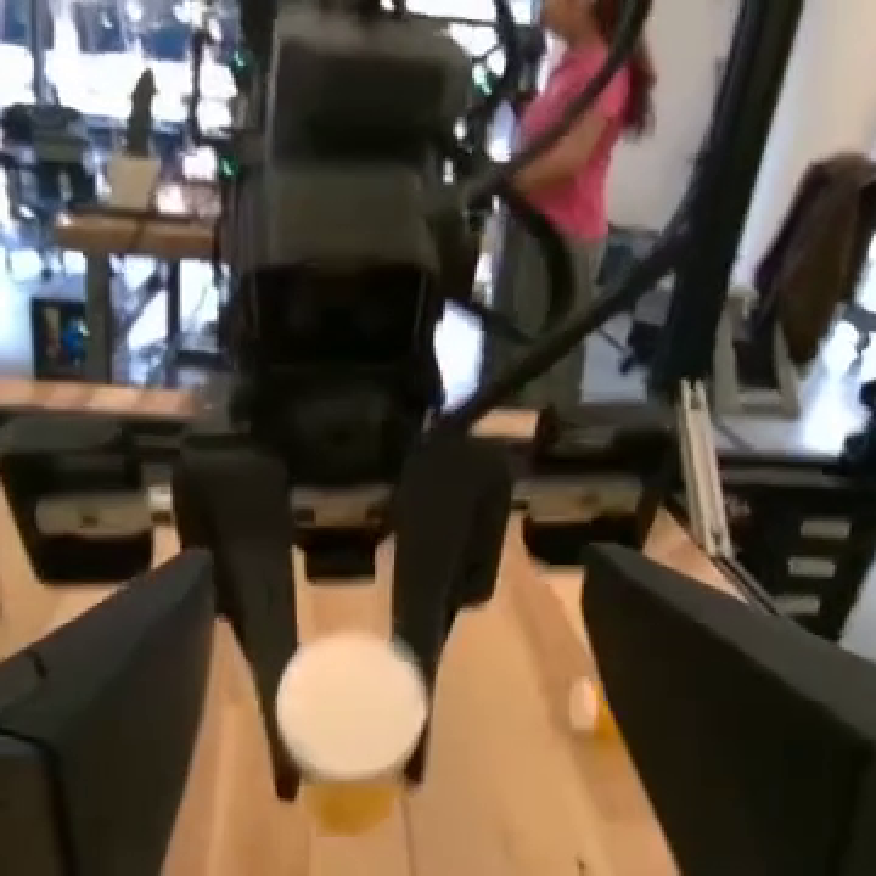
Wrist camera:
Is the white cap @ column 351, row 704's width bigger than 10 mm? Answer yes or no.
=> Yes.
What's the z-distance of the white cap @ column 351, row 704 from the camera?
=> Somewhere near 140 mm.
